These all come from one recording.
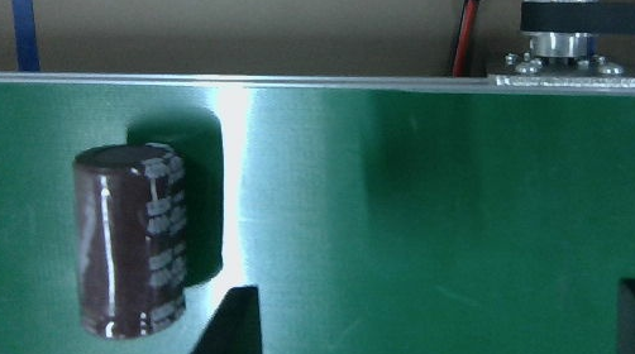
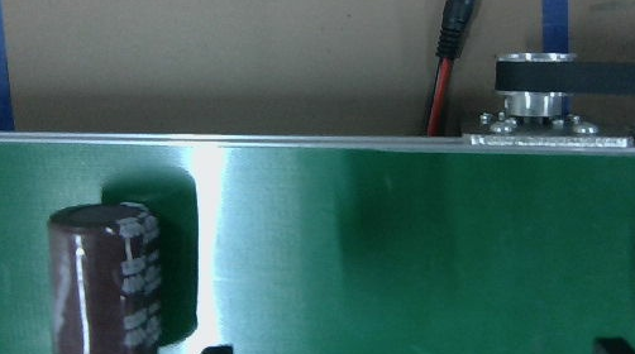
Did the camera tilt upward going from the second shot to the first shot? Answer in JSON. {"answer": "no"}
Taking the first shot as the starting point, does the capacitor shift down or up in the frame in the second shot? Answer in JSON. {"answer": "down"}
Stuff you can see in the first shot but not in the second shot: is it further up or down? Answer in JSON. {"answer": "down"}
